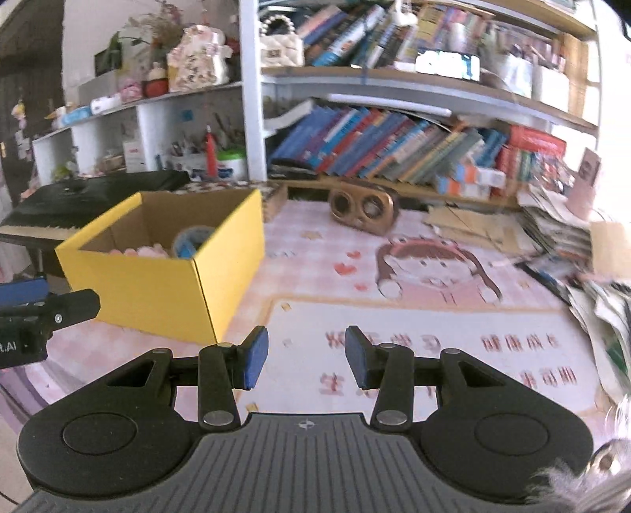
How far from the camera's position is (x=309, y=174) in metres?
0.74

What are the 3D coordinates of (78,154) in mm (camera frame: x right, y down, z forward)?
(-899, -430, 857)

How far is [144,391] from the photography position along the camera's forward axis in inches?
2.39

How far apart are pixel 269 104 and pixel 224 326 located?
0.70 metres

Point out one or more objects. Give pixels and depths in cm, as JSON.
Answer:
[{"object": "pink printed mat", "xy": [414, 336], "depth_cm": 33.3}]

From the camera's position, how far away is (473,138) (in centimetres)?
62.7

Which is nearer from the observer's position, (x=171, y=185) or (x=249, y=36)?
(x=249, y=36)

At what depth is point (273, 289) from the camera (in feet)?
1.37

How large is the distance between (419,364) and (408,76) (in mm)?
672

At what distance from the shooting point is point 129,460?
3.8cm

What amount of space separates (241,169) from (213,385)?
803 mm

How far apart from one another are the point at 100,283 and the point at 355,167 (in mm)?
648

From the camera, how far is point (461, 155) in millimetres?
655

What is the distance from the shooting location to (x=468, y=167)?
24.29 inches

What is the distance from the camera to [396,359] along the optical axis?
0.270 ft

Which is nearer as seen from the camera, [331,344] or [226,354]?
[226,354]

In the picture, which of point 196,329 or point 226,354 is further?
point 196,329

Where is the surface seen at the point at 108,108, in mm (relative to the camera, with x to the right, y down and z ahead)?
(-688, -540, 760)
